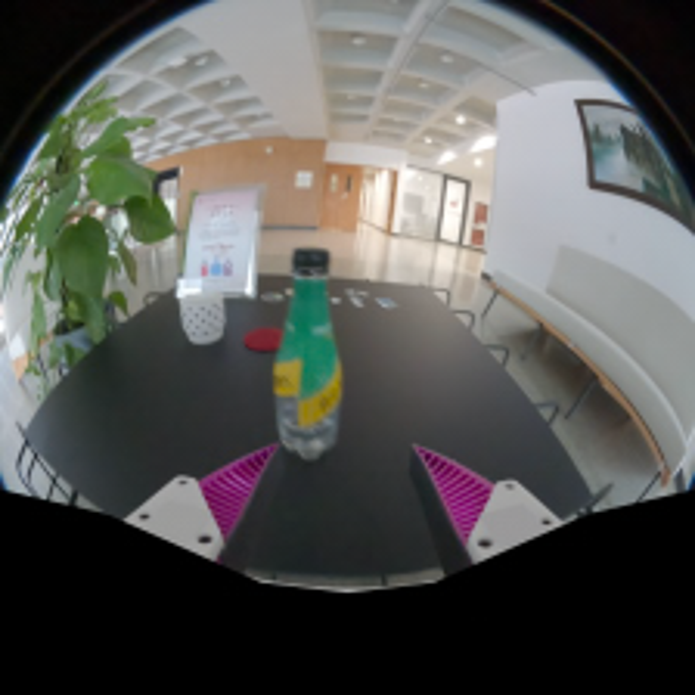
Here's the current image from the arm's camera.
**Question:** How far from the camera would you say the dark tabletop at (435,389) is?
a. 0.04 m b. 0.20 m c. 0.42 m d. 0.09 m
**Answer:** c

**Question:** Measure how far point (280,224) and the dark tabletop at (435,389) are from each other.
a. 3.33 m b. 14.77 m c. 7.01 m
**Answer:** c

**Question:** As seen in the photo, which lies farther from the camera: point (345,181) or point (200,370)?
a. point (200,370) b. point (345,181)
**Answer:** b

**Question:** Depth-wise, which is further back, point (541,376) or point (280,224)?
a. point (280,224) b. point (541,376)
**Answer:** a

**Question:** checking depth order, point (234,203) or point (277,228) nearer the camera?
a. point (277,228) b. point (234,203)
**Answer:** b

**Question:** depth from camera for point (277,175)
a. 3.58 m b. 2.21 m c. 9.35 m d. 5.78 m
**Answer:** d

**Question:** Let me check the distance from point (234,203) to point (541,376).
a. 2.39 m b. 1.12 m c. 1.64 m
**Answer:** c

